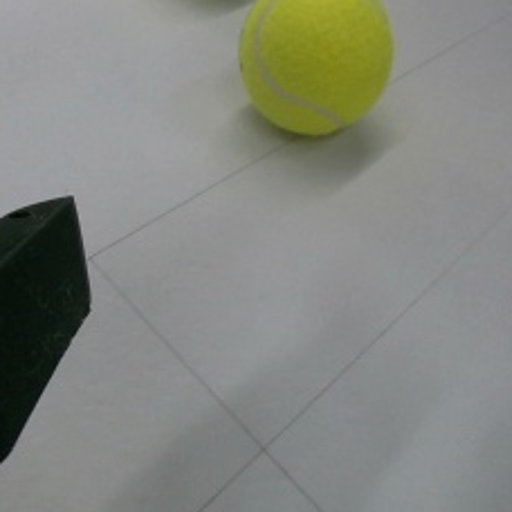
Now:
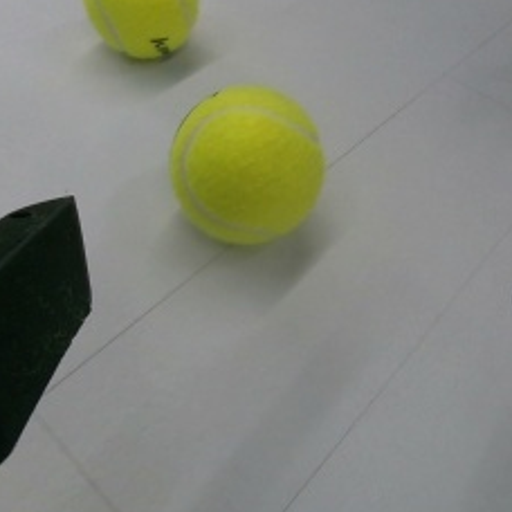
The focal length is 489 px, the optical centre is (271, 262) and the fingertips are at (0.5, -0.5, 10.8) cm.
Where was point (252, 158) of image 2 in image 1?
[329, 24]
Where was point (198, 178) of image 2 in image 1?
[273, 46]
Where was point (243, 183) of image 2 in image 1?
[318, 49]
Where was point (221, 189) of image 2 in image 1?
[295, 56]
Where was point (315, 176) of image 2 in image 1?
[387, 57]
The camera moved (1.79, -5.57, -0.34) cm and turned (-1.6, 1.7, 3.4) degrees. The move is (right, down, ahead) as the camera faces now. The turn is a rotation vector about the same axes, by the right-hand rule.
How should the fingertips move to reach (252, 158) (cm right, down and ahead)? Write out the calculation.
In image 1: (329, 24)
Lens distortion: small
Without the rotation = (329, 24) rotated by (1.6, -1.7, -3.4) degrees = (300, 5)
Shift in y = 5 − 158 = -153 px
Pixels from centre = 5 − 262 = -257 px
Depth = (focal length × move down − pixels from centre × move ahead) / shift = (489 × (-5.57) − (-257) × (-0.34)) / (-153) = (-2723.73 − 87.38) / (-153) = -2811.11 / (-153) = 18.4 cm
Right of the camera = (x − centre x) × depth / focal length = (252 − 271) × 18.4 / 489 = -0.7 cm
Down from the camera = (y − centre y) × depth / focal length = (158 − 262) × 18.4 / 489 = -3.9 cm
Offset = (right, down, depth) − fingertips = (-0.7, -3.9, 18.4) − (0.5, -0.5, 10.8) = (-1.2, -3.4, 7.6) cm
Would closing now pinch that exact spot? no
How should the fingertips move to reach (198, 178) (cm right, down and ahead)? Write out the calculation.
In image 1: (273, 46)
Lens distortion: small
Without the rotation = (273, 46) rotated by (1.6, -1.7, -3.4) degrees = (245, 30)
Shift in y = 30 − 178 = -148 px
Pixels from centre = 30 − 262 = -232 px
Depth = (focal length × move down − pixels from centre × move ahead) / shift = (489 × (-5.57) − (-232) × (-0.34)) / (-148) = (-2723.73 − 78.88) / (-148) = -2802.61 / (-148) = 18.9 cm
Right of the camera = (x − centre x) × depth / focal length = (198 − 271) × 18.9 / 489 = -2.8 cm
Down from the camera = (y − centre y) × depth / focal length = (178 − 262) × 18.9 / 489 = -3.2 cm
Offset = (right, down, depth) − fingertips = (-2.8, -3.2, 18.9) − (0.5, -0.5, 10.8) = (-3.3, -2.7, 8.1) cm
Would closing now pinch that exact spot? no
